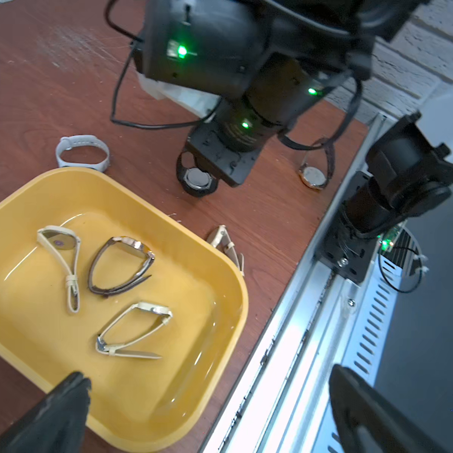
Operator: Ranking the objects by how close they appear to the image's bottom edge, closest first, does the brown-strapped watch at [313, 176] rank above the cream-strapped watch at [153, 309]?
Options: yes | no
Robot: no
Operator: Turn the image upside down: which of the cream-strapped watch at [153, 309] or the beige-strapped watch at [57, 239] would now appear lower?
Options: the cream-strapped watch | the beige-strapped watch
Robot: the beige-strapped watch
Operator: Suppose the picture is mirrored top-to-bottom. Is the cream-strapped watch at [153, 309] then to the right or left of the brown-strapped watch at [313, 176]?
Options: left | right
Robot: left
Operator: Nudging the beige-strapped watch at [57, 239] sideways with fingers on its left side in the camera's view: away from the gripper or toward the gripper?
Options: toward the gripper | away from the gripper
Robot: toward the gripper
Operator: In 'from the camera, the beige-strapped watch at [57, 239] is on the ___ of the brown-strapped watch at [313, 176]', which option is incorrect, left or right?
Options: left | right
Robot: right
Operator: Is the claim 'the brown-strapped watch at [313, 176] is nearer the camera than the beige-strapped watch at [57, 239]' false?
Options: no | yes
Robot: yes
